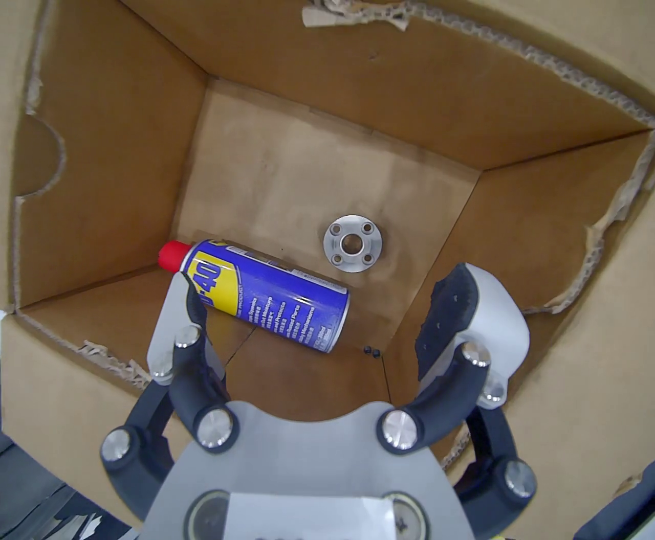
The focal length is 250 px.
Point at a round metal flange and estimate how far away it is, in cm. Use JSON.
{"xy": [353, 244], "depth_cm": 24.4}
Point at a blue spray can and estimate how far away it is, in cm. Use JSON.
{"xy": [265, 296], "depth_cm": 21.6}
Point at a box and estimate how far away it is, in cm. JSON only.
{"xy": [103, 154], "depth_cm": 17.9}
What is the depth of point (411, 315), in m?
0.252
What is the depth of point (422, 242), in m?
0.247
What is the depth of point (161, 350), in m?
0.083
